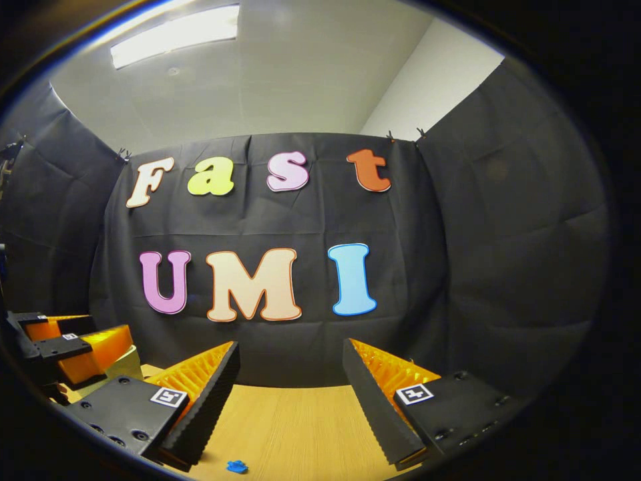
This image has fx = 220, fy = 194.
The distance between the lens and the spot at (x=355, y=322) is 69.9cm.
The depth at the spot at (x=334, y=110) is 228.5cm.
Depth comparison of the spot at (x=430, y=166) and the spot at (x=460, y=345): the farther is the spot at (x=430, y=166).
